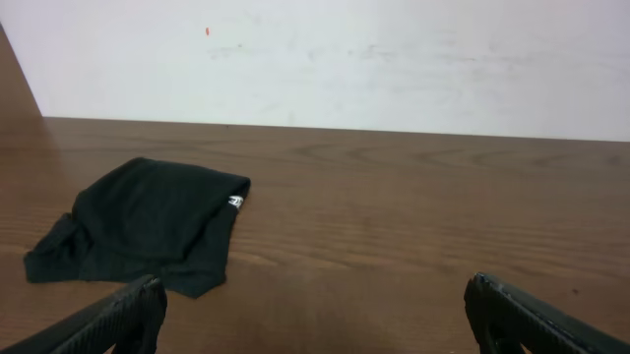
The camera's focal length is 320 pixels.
Less than 0.4 m between the lens and the spot at pixel (162, 207)? True or false? True.
Guess how far the spot at pixel (476, 207) is from the lens. Answer in metres. Use a full sentence. The estimated depth of the spot at pixel (476, 207) from the camera is 0.412 m.
Compute the depth of the spot at pixel (450, 145) in camera coordinates. Answer in metres. Use a full sentence. The camera is separated from the spot at pixel (450, 145) by 0.567 m.
distance camera the spot at pixel (395, 27)
Answer in metres. Use a full sentence. Measured from the camera, the spot at pixel (395, 27) is 0.511 m away.
Give an estimate of the distance between the spot at pixel (164, 153) and the spot at pixel (476, 207). Answer in metres. Use a full sentence. The real-world distance between the spot at pixel (164, 153) and the spot at pixel (476, 207) is approximately 0.466 m.
